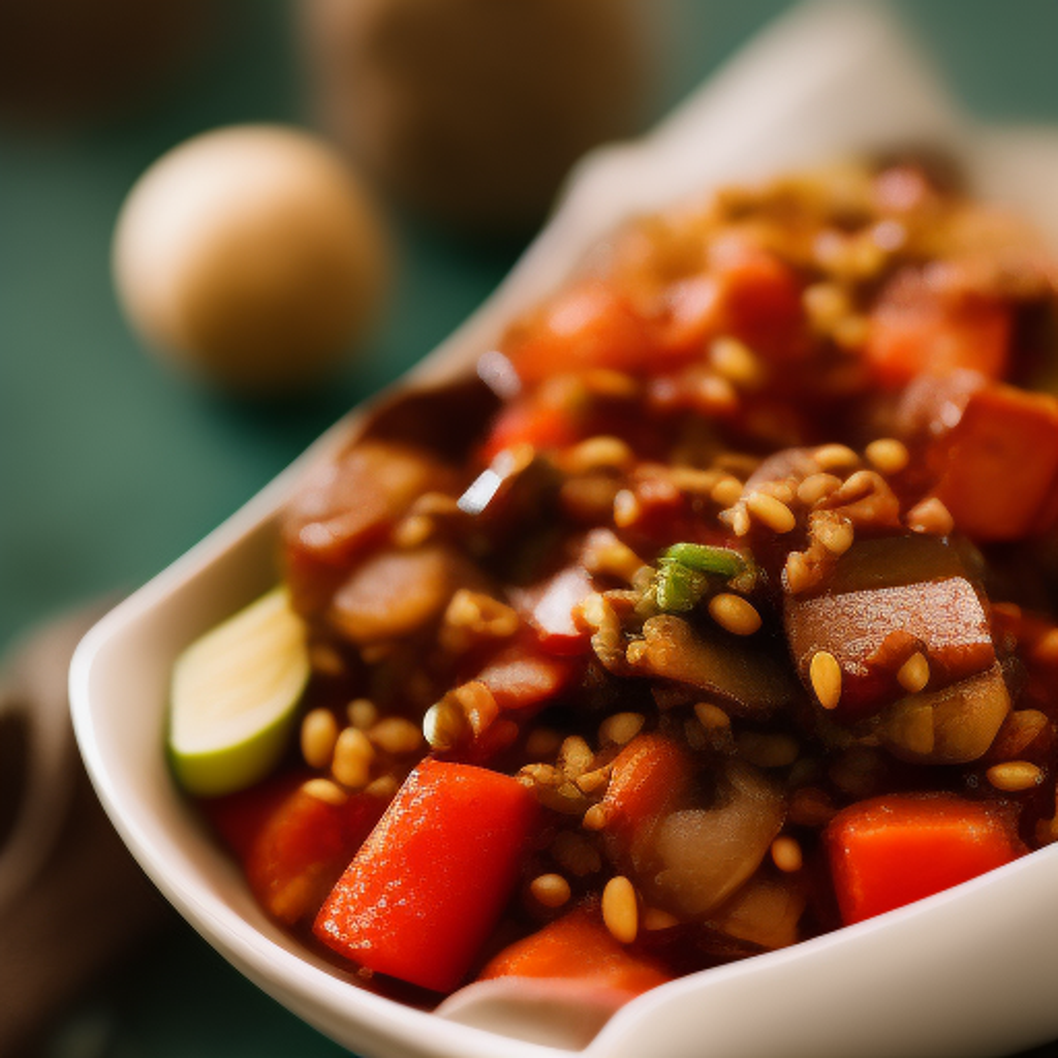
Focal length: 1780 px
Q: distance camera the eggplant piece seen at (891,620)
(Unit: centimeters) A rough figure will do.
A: Approximately 16cm.
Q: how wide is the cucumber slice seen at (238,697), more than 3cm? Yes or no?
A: No.
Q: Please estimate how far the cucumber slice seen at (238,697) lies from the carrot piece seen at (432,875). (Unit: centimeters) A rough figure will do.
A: Approximately 3cm.
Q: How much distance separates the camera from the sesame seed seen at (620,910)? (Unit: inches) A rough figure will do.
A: Approximately 6in.
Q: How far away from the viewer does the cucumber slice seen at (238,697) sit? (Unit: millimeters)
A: Approximately 176mm.
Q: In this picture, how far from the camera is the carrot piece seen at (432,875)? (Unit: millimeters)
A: Approximately 156mm.
